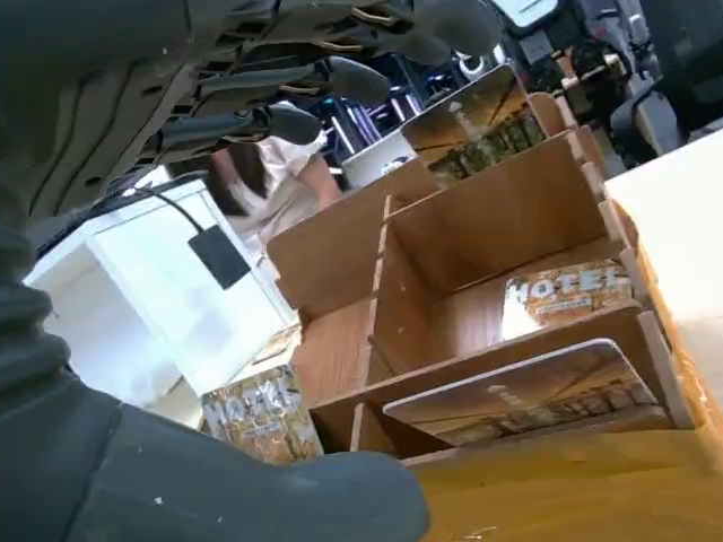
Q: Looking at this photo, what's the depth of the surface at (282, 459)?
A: Depth: 20.3 centimetres.
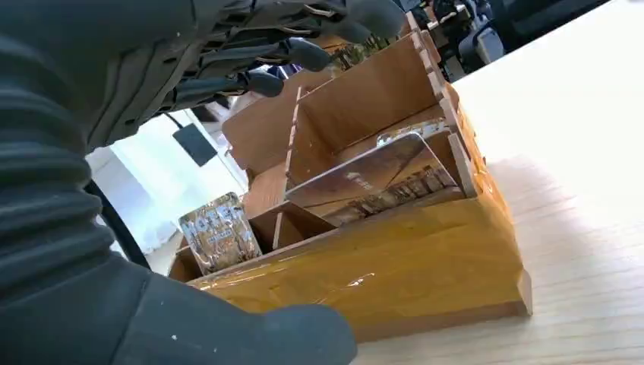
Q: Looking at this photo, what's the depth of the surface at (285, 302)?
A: Depth: 18.1 centimetres.
